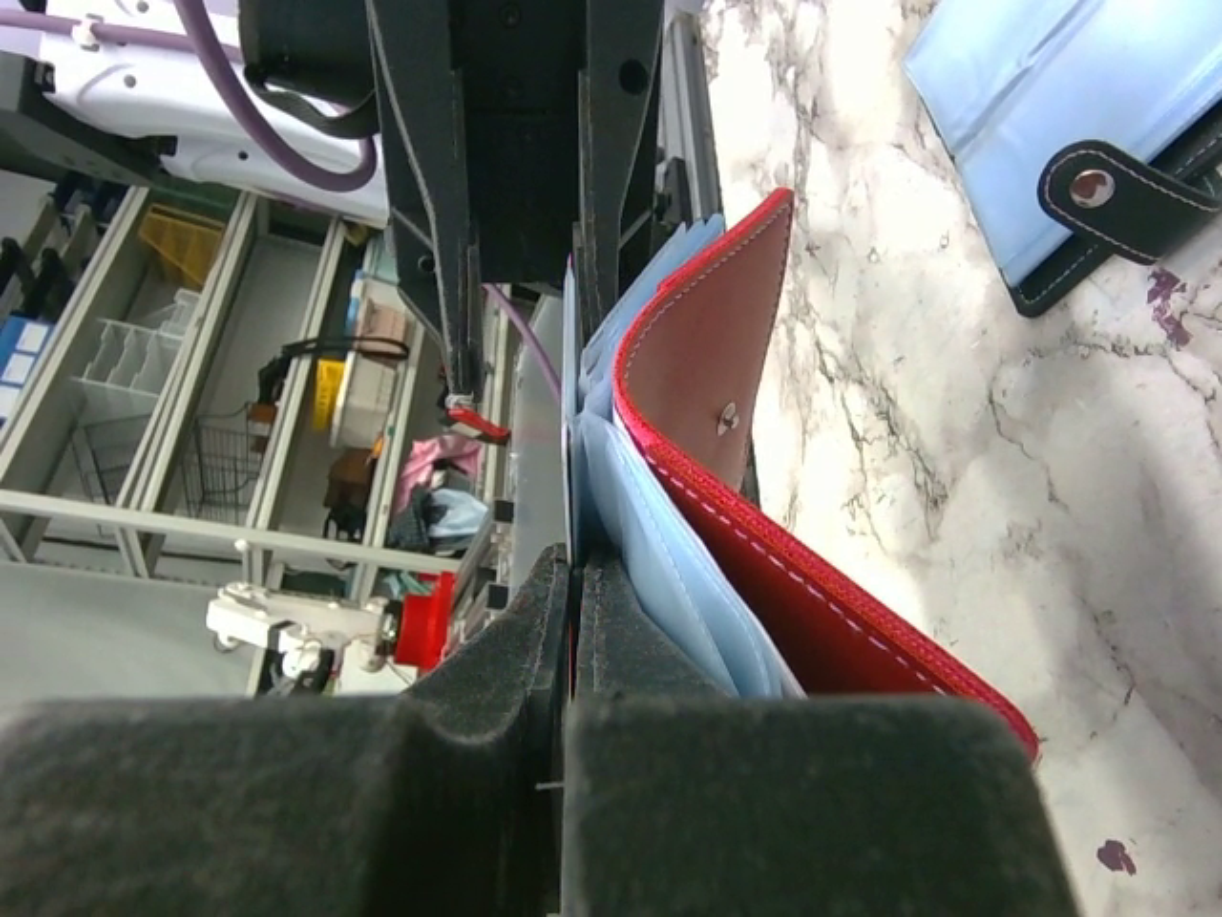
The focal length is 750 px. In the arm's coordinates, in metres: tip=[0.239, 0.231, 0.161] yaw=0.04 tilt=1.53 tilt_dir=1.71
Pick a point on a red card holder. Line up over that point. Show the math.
Red card holder: at (690, 362)
Going straight down, the gripper lands at: (1114, 656)
Gap right in the picture: about 0.031 m, ignoring height (the point only appears left of the landing spot because of the viewpoint)
Gap up in the picture: about 0.031 m
Picture right, in the arm's axes = (cos(yaw), sin(yaw)) = (cos(0.04), sin(0.04)) = (0.999, 0.040)
Picture up, in the arm's axes = (-sin(yaw), cos(yaw)) = (-0.040, 0.999)
Move = gap right * picture right + gap up * picture up = 0.031 * (0.999, 0.040) + 0.031 * (-0.040, 0.999) = (0.030, 0.032) m
Target = tip + move = (0.239, 0.231) + (0.030, 0.032) = (0.269, 0.263) m
Length of the move = sqrt(0.030^2 + 0.032^2) = 0.044 m
Lined up before moving (within 0.02 m)? 0.044 >= 0.02, so no
